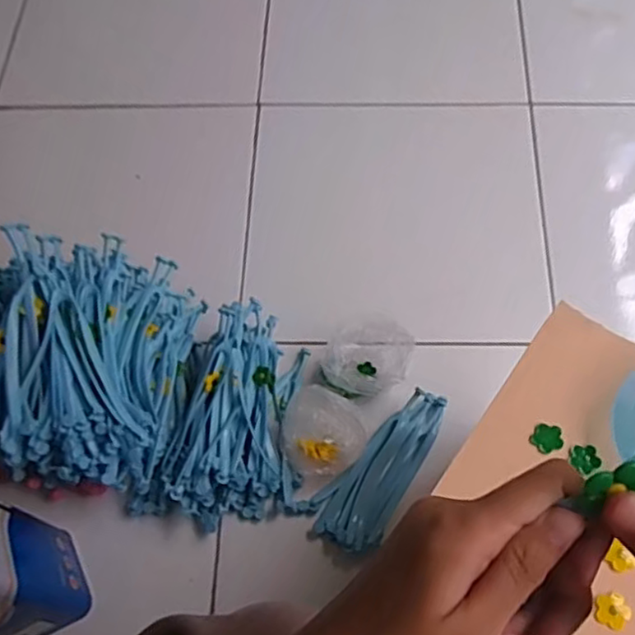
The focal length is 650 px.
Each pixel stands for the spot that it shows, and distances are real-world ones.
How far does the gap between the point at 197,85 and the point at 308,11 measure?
0.793ft

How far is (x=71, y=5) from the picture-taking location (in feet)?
3.997

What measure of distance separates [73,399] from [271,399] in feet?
0.662

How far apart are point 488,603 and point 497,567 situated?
12 mm

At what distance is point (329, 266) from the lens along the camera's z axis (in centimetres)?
89.6

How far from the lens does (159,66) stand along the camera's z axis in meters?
1.299

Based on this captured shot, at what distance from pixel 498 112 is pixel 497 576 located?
0.886 metres

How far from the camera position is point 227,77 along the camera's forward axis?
1312mm

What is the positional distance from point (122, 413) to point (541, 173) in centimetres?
64.4

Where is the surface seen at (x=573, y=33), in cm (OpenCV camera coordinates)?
(40.9, -42.5, 108.1)

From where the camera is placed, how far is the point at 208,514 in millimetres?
682

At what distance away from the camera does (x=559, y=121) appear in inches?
36.46

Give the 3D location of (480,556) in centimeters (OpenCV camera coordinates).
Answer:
(5.2, 7.7, 19.1)

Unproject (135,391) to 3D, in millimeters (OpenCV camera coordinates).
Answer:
(-187, 88, 690)

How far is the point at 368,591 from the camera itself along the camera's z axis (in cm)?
20.1

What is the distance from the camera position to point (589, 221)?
89.6cm

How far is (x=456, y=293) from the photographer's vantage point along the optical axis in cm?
85.9
